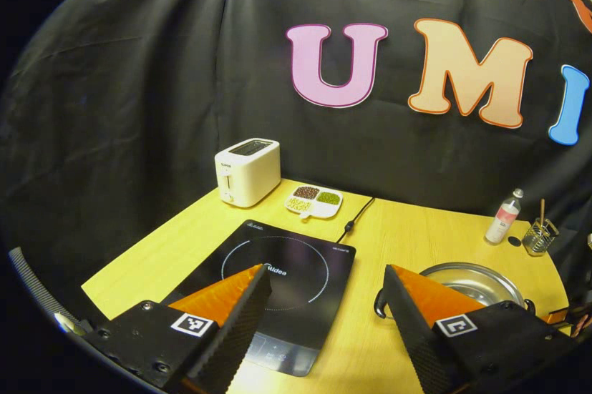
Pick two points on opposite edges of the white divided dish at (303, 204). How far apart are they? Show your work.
Real size ~ 15.8 cm
Edge pixels: (288, 197), (338, 209)
Apparent size = sqrt((338 - 288)**2 + (209 - 197)**2) = 51 px
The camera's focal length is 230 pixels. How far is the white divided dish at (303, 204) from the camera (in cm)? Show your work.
Depth = focal length * real size / apparent size = 230 * 15.8 / 51 = 71.3 cm
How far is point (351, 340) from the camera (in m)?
0.282
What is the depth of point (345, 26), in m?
0.516
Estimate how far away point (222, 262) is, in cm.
37.3
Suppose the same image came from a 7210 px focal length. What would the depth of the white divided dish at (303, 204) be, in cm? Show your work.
Depth = focal length * real size / apparent size = 7210 * 15.8 / 51 = 2233.7 cm
